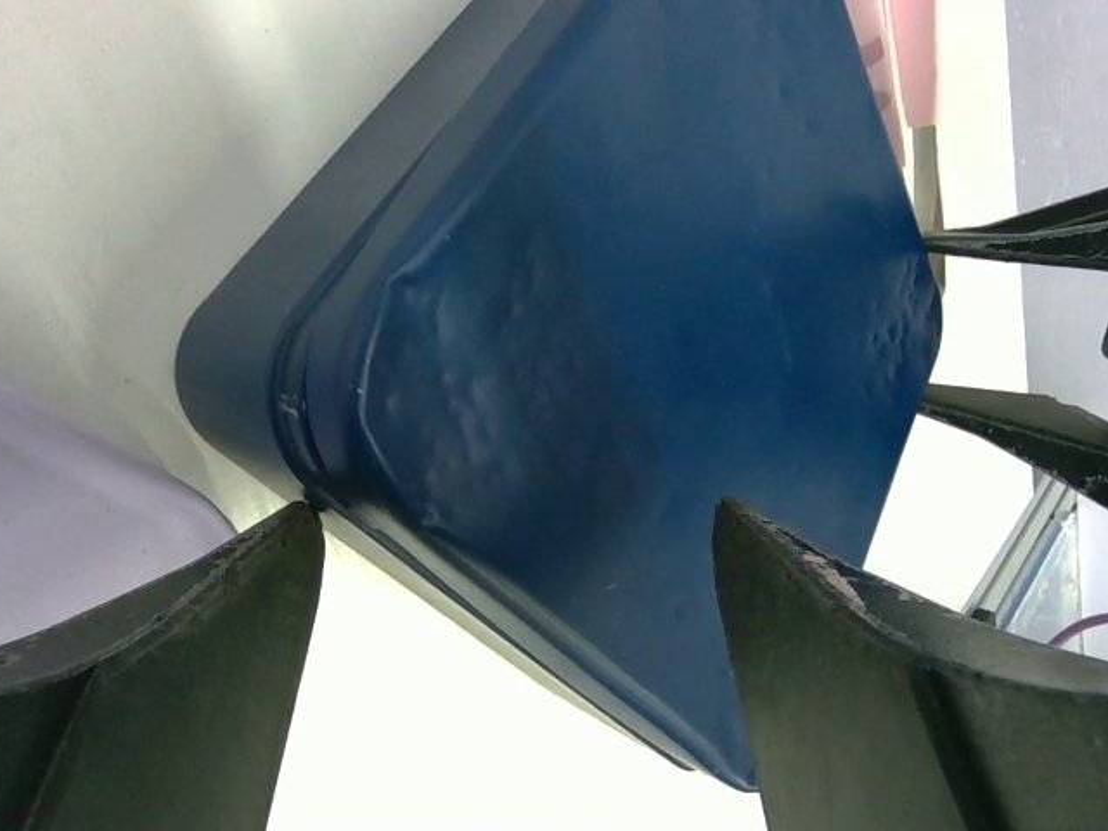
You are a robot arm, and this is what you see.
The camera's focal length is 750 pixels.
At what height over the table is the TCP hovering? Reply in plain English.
The drop is 5.6 cm.
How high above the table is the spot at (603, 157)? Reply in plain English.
It's 6.4 cm up.
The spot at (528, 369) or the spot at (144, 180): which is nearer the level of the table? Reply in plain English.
It's the spot at (144, 180).
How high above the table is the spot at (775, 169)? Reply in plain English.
Its height is 6.4 cm.
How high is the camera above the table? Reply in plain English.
It's 16.8 cm up.
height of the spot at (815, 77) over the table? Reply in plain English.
It's 6.3 cm up.
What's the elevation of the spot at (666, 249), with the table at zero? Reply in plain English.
It's 6.5 cm up.
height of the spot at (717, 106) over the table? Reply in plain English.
It's 6.4 cm up.
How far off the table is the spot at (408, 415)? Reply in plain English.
Its height is 6.6 cm.
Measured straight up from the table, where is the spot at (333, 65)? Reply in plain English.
Its height is 0.0 cm.
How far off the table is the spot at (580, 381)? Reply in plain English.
Its height is 6.6 cm.
